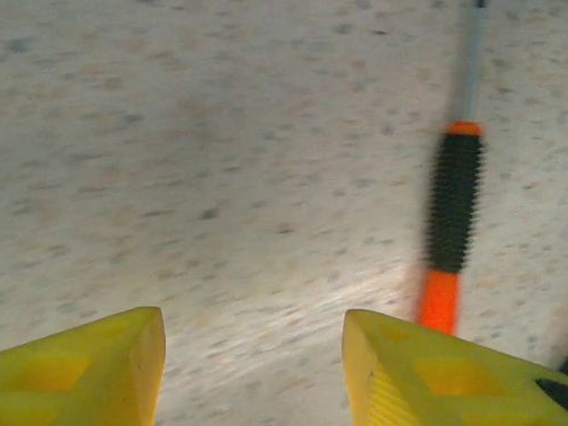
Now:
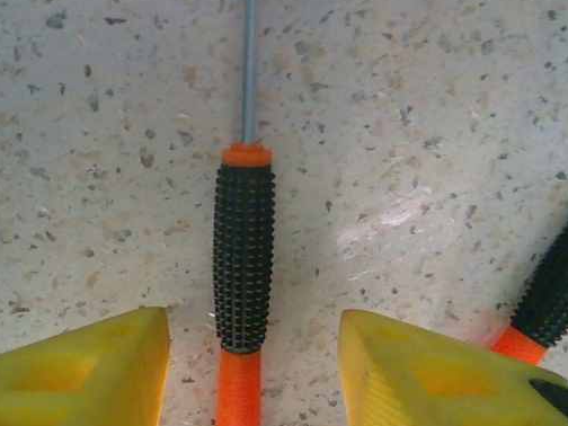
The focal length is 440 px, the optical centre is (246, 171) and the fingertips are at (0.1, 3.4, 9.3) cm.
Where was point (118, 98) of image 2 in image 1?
[374, 85]
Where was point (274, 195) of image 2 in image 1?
[478, 159]
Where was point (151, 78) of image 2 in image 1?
[397, 73]
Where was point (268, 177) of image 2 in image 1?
[477, 146]
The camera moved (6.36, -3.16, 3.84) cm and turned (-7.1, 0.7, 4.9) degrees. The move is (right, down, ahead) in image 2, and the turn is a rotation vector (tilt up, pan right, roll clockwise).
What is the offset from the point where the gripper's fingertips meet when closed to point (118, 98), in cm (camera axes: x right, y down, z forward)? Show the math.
Match in image 1: (374, 85)
Lens distortion: small
Without the rotation = (374, 85) rotated by (7.1, -0.7, -4.9) degrees = (362, 16)
Disparity in x = 362 - 118 = 244 px
Pixels from centre = 362 - 246 = 116 px
Depth = (focal length * move right - pixels from centre * move ahead) / disparity = (440 * 6.36 - 116 * 3.84) / 244 = (2798.4 - 445.44) / 244 = 2352.96 / 244 = 9.6 cm
Right of the camera = (x - centre x) * depth / focal length = (118 - 246) * 9.6 / 440 = -2.8 cm
Down from the camera = (y - centre y) * depth / focal length = (98 - 171) * 9.6 / 440 = -1.6 cm
From the fingertips = (right, down, depth) - fingertips = (-2.8, -1.6, 9.6) - (0.1, 3.4, 9.3) = (-2.9, -5.0, 0.3) cm
Would the fingertips close on that exact spot? no
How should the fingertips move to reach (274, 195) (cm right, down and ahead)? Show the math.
Match in image 1: (478, 159)
Lens distortion: small
Without the rotation = (478, 159) rotated by (7.1, -0.7, -4.9) degrees = (470, 84)
Disparity in x = 470 - 274 = 196 px
Pixels from centre = 470 - 246 = 224 px
Depth = (focal length * move right - pixels from centre * move ahead) / disparity = (440 * 6.36 - 224 * 3.84) / 196 = (2798.4 - 860.16) / 196 = 1938.24 / 196 = 9.9 cm
Right of the camera = (x - centre x) * depth / focal length = (274 - 246) * 9.9 / 440 = 0.6 cm
Down from the camera = (y - centre y) * depth / focal length = (195 - 171) * 9.9 / 440 = 0.5 cm
From the fingertips = (right, down, depth) - fingertips = (0.6, 0.5, 9.9) - (0.1, 3.4, 9.3) = (0.5, -2.9, 0.6) cm
Would the fingertips close on that exact spot? no
